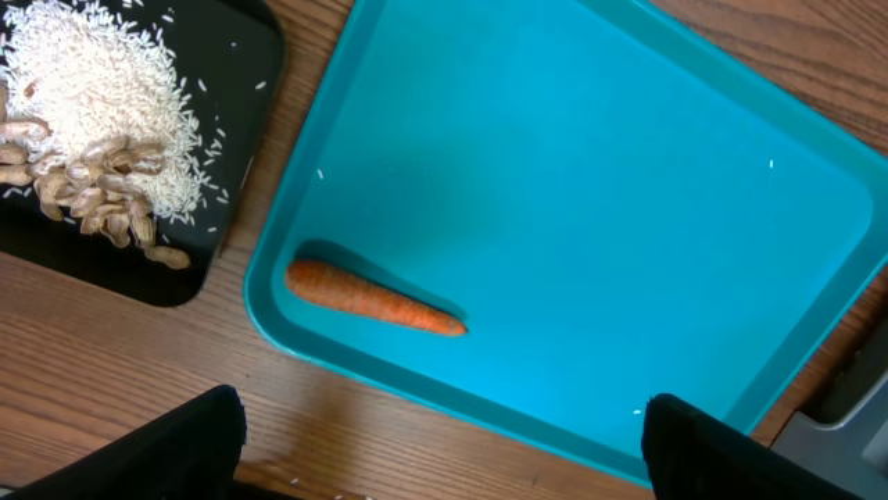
* **the black tray near (x=217, y=22) lateral side vs the fingertips:** left
* **vertical aim offset for the black tray near (x=217, y=22), gripper frame (cm; use signs: + is down):** -8
* **the black tray near (x=217, y=22) forward separation from the gripper tips along the gripper's pointing direction (cm):** 22
